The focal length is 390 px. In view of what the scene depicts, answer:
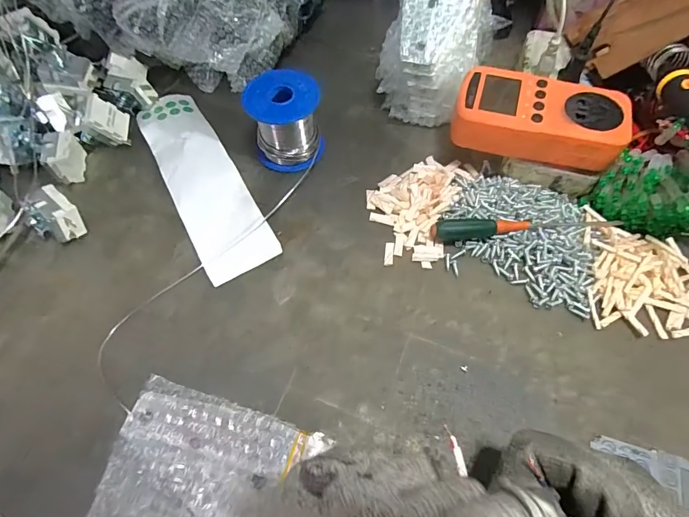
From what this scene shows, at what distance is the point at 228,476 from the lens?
0.223 meters

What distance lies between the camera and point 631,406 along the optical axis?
257mm

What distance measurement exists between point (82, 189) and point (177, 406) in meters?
0.231

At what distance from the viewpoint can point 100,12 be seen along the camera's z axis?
0.347 m

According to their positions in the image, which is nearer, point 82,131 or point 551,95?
point 551,95

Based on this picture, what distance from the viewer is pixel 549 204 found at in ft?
1.046

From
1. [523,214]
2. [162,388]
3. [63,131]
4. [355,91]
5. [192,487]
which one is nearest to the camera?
[192,487]

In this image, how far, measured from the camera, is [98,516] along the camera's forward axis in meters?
0.215

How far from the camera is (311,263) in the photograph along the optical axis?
31.6 cm

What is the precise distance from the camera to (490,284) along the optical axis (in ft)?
0.993

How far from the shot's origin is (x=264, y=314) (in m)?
0.296

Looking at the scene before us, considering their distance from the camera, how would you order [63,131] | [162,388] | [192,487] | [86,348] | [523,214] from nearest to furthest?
[192,487], [162,388], [86,348], [523,214], [63,131]

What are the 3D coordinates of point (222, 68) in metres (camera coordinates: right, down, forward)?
(-0.114, -0.176, 0.365)

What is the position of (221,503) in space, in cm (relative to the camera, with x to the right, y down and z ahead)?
(-6.9, 13.7, 21.8)

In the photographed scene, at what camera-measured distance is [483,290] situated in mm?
301

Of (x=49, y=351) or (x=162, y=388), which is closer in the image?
(x=162, y=388)

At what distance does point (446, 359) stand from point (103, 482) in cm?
22.8

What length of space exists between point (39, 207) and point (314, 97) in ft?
0.770

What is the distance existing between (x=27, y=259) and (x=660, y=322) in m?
0.494

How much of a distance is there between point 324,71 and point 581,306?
340 millimetres

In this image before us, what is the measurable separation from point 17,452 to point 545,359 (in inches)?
14.02

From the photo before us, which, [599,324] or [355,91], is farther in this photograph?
[355,91]

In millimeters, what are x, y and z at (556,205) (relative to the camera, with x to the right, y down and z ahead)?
(174, -43, 320)
